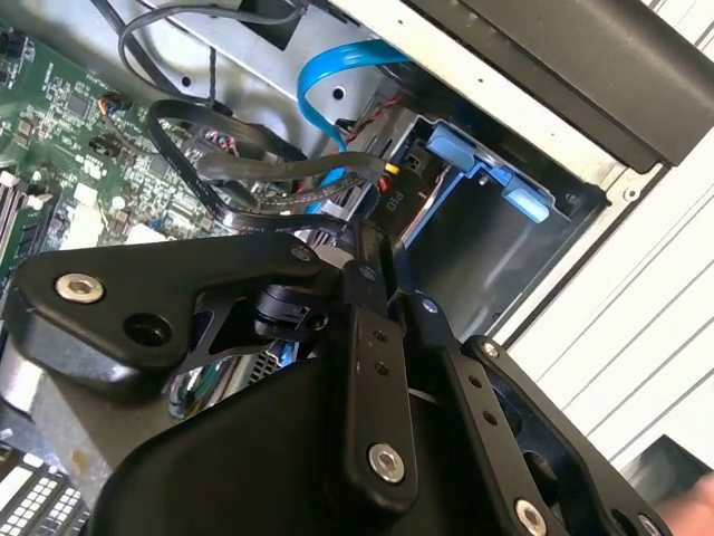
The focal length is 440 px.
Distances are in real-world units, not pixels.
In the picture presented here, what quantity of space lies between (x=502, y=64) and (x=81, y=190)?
11.11 inches

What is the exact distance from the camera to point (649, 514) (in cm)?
8.1

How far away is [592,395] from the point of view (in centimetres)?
38.0

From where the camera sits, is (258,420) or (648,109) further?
(648,109)

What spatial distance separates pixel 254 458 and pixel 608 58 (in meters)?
0.138

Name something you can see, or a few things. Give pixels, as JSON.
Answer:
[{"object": "blue ribbon cable", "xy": [328, 67]}, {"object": "black wire", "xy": [269, 168]}]

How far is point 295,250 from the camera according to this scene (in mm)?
113

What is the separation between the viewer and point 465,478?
74 mm

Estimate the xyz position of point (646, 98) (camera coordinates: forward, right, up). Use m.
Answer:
(0.129, 0.086, 0.049)

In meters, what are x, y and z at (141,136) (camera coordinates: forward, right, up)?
(0.281, -0.137, 0.083)

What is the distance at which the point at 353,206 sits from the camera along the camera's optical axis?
170mm

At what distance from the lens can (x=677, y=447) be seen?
0.579 m

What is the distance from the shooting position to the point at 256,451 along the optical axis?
66 millimetres

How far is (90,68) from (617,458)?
52.9 cm

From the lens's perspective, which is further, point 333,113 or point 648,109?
point 333,113

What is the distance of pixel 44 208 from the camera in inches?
11.42

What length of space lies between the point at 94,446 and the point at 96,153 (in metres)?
0.278

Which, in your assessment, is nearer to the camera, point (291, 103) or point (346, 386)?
point (346, 386)
